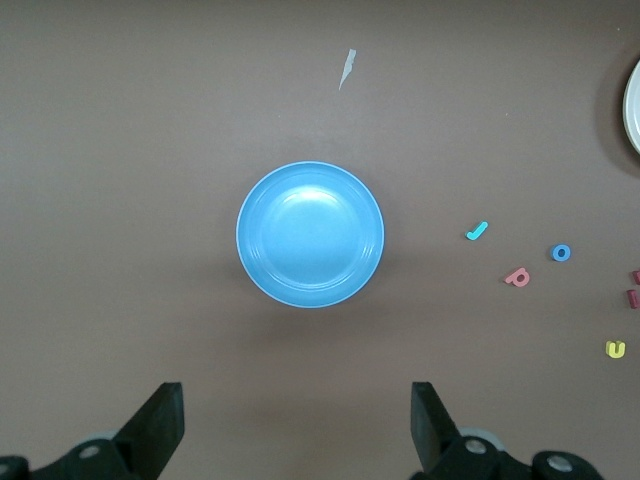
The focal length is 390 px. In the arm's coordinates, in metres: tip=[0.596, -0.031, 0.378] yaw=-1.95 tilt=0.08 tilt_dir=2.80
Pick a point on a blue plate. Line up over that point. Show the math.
Blue plate: pixel (310, 232)
Going straight down, the gripper lands at: (314, 243)
Error right in the image ≈ -0.005 m
Error up in the image ≈ 0.016 m
Image right, in the arm's axes = (cos(yaw), sin(yaw)) = (cos(-1.95), sin(-1.95)) = (-0.370, -0.929)
Image up, in the arm's axes = (-sin(yaw), cos(yaw)) = (0.929, -0.370)
Move = error right × image right + error up × image up = -0.005 × (-0.370, -0.929) + 0.016 × (0.929, -0.370) = (0.017, -0.001) m
Goal = tip + move = (0.596, -0.031) + (0.017, -0.001) = (0.613, -0.032) m
Length of the move = √(0.017² + (-0.001)²) = 0.017 m
Lined up before moving (within 0.02 m)? 0.017 < 0.02, so yes
